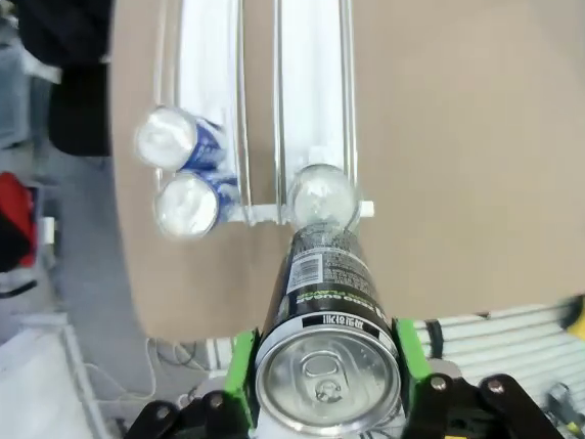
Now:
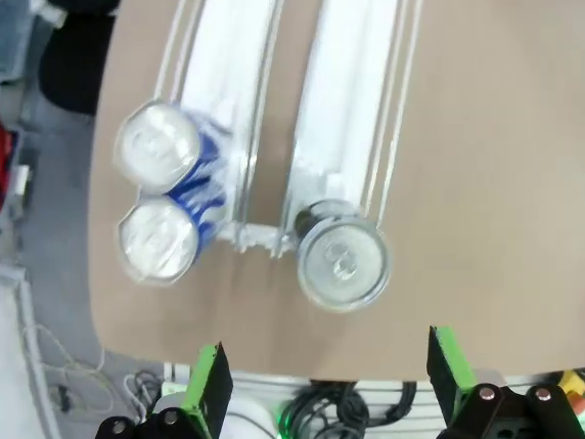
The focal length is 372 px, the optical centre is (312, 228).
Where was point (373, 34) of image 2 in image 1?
[324, 26]
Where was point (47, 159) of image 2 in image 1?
[70, 206]
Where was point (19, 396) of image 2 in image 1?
[79, 436]
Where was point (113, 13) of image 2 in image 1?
[105, 60]
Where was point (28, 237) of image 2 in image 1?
[65, 284]
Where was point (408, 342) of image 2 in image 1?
[415, 283]
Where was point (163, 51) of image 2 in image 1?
[157, 78]
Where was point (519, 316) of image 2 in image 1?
[514, 244]
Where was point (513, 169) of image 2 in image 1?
[474, 112]
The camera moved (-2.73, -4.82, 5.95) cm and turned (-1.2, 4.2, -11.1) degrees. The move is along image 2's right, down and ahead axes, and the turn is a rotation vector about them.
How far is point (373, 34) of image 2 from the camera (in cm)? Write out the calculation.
Same point in image 1: (324, 26)
Lens distortion: too large to triangulate
Estimated depth ~ 31.9 cm
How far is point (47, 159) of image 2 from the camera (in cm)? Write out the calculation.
Same point in image 1: (70, 206)
Lens distortion: too large to triangulate
Estimated depth ~ 116.4 cm
